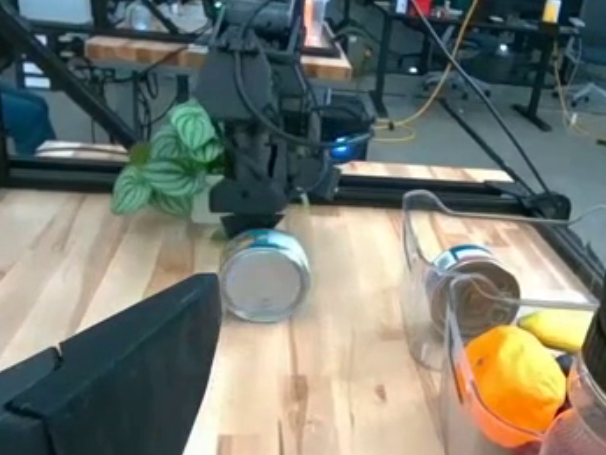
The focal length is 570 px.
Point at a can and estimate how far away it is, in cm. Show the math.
Position in the image: (264, 278)
Edge pixels: (264, 229), (264, 322)
Span in pixels = 322 - 229 = 93 px
Real span ~ 9.0 cm
Depth = focal length * real span / span in pixels = 570 * 9.0 / 93 = 55.2 cm
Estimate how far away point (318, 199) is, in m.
0.811
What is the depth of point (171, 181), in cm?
64.6
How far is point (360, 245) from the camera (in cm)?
71.8
